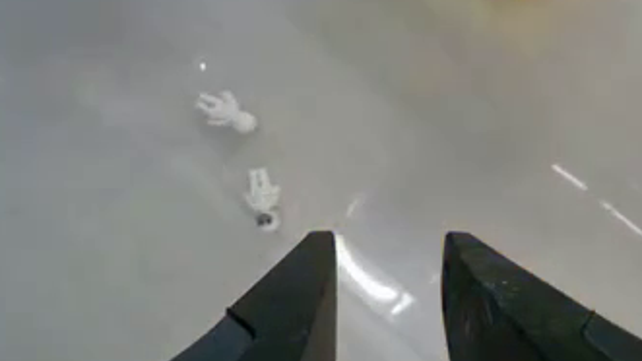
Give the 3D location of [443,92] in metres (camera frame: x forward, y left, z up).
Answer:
(0.333, -0.065, 0.047)

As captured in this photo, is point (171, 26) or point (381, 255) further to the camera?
point (171, 26)

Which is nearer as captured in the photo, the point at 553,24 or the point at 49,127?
the point at 553,24

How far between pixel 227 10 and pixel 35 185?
6.11 inches

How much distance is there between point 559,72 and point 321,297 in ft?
0.920

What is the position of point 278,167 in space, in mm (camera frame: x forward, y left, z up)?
(350, 23, 7)

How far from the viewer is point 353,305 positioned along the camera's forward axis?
34.1 centimetres

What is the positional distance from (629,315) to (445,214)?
105 millimetres

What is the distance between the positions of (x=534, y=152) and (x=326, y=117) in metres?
0.111

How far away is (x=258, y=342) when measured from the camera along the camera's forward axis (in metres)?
0.069

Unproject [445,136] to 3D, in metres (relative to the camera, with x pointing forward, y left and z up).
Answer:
(0.333, -0.066, 0.023)

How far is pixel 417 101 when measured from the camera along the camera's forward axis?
0.336 metres

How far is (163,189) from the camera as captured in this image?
364 millimetres

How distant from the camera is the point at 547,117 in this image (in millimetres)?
323

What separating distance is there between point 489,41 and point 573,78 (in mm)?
47

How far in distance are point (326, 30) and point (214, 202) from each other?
11.5 cm

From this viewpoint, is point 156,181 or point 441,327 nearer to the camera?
point 441,327

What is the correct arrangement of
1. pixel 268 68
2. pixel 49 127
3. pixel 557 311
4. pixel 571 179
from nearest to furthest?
pixel 557 311, pixel 571 179, pixel 268 68, pixel 49 127

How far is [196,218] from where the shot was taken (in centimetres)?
36.0

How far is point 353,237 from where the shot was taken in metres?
0.342

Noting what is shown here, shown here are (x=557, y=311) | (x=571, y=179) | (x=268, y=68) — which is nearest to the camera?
(x=557, y=311)

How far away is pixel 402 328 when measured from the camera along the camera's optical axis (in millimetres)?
336

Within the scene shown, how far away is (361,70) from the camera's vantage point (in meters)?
0.342
